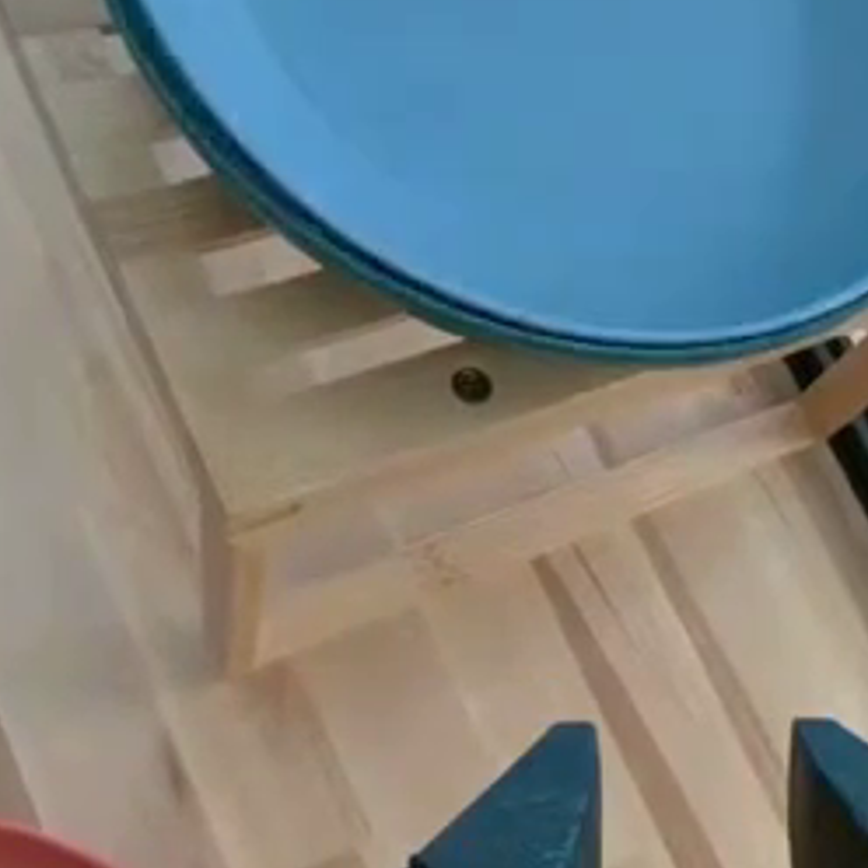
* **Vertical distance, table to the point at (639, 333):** 0.203 metres
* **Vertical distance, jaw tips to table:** 0.280 metres
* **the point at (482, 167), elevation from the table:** 0.187 metres
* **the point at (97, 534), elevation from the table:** 0.000 metres
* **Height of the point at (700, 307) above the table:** 0.196 metres
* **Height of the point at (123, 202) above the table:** 0.169 metres
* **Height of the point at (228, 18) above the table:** 0.192 metres
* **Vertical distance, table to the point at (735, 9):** 0.191 metres
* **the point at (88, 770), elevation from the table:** 0.000 metres
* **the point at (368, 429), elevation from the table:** 0.168 metres
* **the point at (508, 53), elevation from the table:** 0.186 metres
